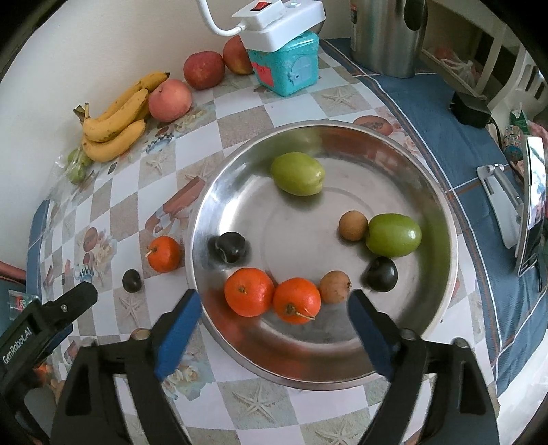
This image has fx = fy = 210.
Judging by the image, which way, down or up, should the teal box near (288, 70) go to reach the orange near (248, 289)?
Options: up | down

down

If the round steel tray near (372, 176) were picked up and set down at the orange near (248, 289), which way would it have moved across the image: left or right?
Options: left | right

left

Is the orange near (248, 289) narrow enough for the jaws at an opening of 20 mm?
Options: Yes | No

No

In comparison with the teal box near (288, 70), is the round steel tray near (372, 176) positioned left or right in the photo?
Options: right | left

right

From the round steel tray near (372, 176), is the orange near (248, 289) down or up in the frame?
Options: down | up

down

